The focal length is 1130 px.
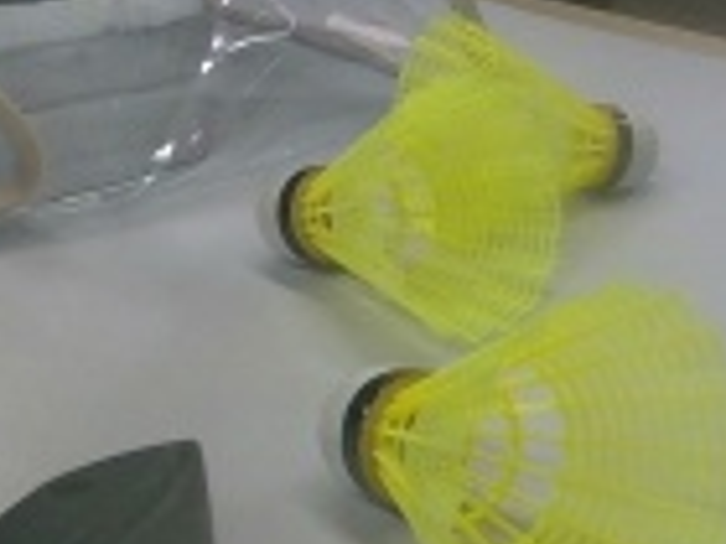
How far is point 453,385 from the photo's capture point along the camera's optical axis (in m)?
0.192

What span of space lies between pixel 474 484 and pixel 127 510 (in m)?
0.130

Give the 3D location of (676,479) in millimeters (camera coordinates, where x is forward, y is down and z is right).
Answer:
(191, 36, 55)

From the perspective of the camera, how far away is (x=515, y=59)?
31.6 cm

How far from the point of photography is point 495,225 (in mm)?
311

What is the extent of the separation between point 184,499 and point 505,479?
128mm

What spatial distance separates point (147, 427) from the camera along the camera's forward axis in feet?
0.853

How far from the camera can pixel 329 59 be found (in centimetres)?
42.4

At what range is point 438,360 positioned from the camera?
27.7 centimetres

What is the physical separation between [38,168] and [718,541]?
0.241 m

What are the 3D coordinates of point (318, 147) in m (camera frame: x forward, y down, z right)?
(0.413, -0.042, -0.012)

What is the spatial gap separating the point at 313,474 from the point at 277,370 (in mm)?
45

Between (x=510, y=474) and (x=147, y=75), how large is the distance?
29.6 centimetres

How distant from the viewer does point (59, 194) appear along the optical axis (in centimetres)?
38.1

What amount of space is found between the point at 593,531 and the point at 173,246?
185 millimetres

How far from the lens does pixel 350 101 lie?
454 millimetres

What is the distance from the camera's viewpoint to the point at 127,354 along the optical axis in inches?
11.49

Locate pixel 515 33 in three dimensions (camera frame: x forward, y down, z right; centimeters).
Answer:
(54.5, -11.2, 7.4)
